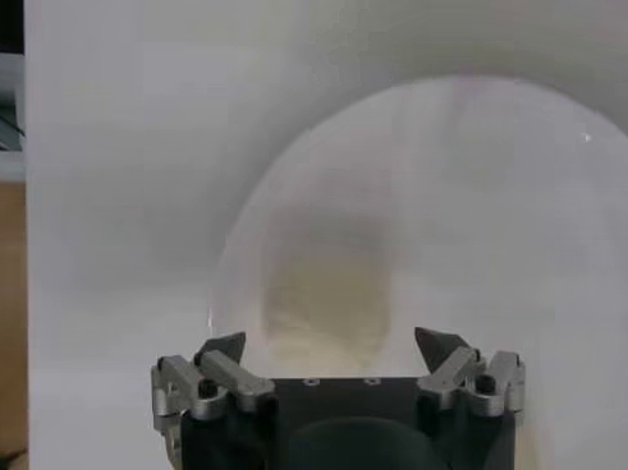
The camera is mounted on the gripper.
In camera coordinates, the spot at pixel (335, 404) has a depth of 15.3 cm.
